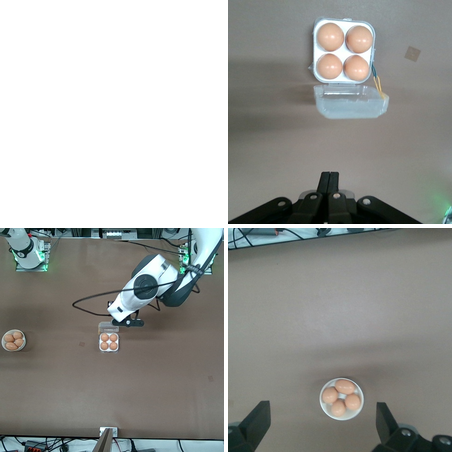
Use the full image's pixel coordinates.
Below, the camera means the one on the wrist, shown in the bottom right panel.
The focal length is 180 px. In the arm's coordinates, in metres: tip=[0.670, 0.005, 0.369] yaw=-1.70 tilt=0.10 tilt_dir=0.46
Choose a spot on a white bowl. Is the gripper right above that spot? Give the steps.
White bowl: pixel (323, 406)
Where the gripper would land: (339, 356)
Error right in the image ≈ -0.043 m
Error up in the image ≈ -0.136 m
Image right, in the arm's axes = (cos(yaw), sin(yaw)) = (cos(-1.70), sin(-1.70)) = (-0.129, -0.992)
Image up, in the arm's axes = (-sin(yaw), cos(yaw)) = (0.992, -0.129)
Move = error right × image right + error up × image up = -0.043 × (-0.129, -0.992) + (-0.136) × (0.992, -0.129) = (-0.129, 0.060) m
Goal = tip + move = (0.670, 0.005) + (-0.129, 0.060) = (0.541, 0.065) m
Distance to move = √((-0.129)² + 0.060²) = 0.142 m
Lined up (within 0.02 m)? 0.142 ≥ 0.02, so no
